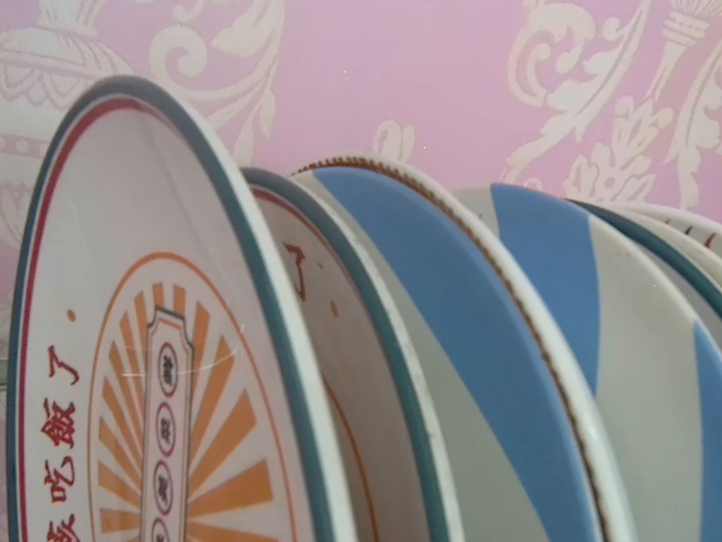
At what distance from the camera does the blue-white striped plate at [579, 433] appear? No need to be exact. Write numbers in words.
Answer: One hundred six millimetres.
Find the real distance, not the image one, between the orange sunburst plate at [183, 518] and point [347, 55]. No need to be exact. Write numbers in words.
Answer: Two hundred seven millimetres.
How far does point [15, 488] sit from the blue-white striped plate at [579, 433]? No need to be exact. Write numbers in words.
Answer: One hundred ninety-seven millimetres.
